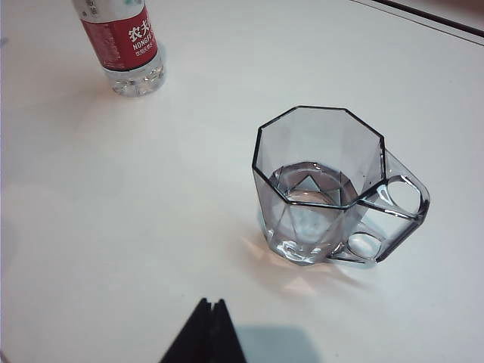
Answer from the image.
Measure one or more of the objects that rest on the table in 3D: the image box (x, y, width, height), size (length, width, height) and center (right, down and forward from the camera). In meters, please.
- clear glass mug: [252, 106, 178, 159], [0.140, 0.079, 0.103], [0.080, 0.010, 0.245] m

